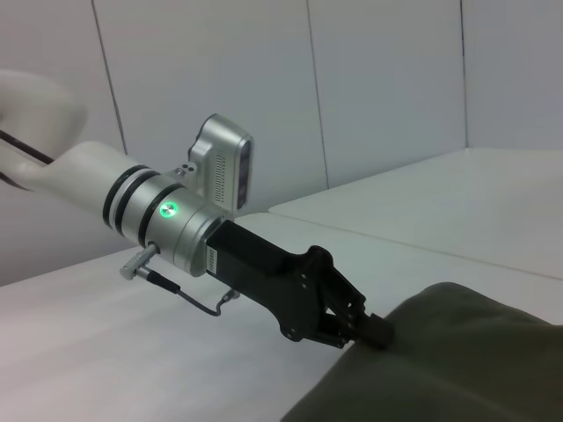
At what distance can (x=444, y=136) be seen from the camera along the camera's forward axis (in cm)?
125.5

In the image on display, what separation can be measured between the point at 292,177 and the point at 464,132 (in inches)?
18.67

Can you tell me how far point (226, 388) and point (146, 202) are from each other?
16.1cm

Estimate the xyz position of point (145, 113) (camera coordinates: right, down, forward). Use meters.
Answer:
(-0.240, -0.167, 0.911)

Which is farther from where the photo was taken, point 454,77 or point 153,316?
point 454,77

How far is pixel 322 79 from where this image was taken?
1072 millimetres

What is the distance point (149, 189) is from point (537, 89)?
3.175ft

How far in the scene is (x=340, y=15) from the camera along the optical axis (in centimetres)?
106.8

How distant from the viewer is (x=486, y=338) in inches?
14.41

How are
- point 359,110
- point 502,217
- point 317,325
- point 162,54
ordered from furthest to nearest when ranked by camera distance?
point 359,110 → point 162,54 → point 502,217 → point 317,325

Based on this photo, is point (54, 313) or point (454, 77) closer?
point (54, 313)

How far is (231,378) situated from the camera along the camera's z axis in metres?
0.440

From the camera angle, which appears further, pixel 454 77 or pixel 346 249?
pixel 454 77

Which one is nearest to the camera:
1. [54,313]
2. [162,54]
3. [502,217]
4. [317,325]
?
[317,325]

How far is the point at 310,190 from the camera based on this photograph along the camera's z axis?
1.100m

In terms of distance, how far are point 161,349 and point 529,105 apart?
0.951 meters

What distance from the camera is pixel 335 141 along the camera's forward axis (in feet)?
3.648

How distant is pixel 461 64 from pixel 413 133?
0.197 metres

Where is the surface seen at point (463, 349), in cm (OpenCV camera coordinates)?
(11.9, 9.3, 36.2)

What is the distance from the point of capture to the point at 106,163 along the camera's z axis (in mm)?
406

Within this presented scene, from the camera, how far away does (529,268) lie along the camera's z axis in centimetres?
57.0

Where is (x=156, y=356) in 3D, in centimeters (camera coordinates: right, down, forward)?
(-12.2, 13.5, 50.0)

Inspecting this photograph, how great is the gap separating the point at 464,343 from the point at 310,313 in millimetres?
107
